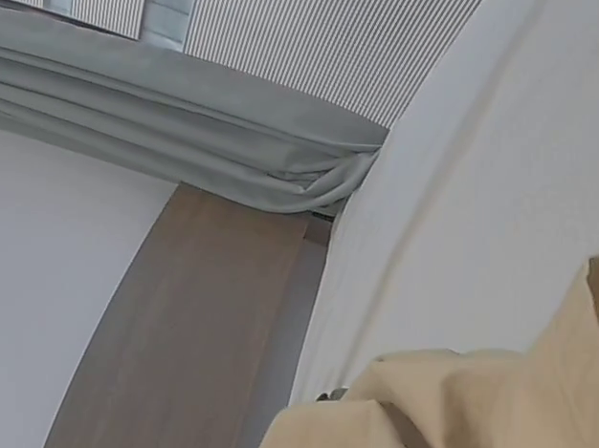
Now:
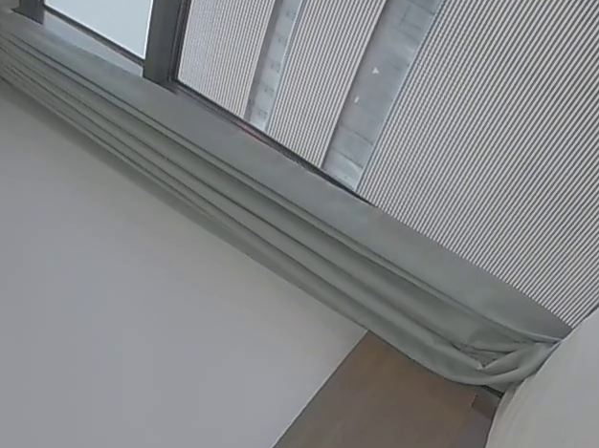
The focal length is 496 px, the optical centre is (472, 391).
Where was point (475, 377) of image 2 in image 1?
[299, 203]
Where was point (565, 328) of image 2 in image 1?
[383, 131]
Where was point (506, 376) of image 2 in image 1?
[331, 195]
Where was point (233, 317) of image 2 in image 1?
[37, 205]
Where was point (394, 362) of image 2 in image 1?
[213, 208]
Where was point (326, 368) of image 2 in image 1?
[143, 231]
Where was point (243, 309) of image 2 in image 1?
[46, 195]
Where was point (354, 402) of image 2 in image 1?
[177, 258]
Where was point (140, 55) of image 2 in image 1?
out of view
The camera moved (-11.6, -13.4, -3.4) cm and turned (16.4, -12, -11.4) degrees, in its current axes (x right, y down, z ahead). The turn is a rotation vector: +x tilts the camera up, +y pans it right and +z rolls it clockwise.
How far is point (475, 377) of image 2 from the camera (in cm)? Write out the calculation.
Match in image 1: (299, 203)
Lens distortion: too large to triangulate
Estimated depth: about 143.5 cm
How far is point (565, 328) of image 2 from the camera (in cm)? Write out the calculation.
Match in image 1: (383, 131)
Lens distortion: too large to triangulate
Estimated depth: about 142.0 cm
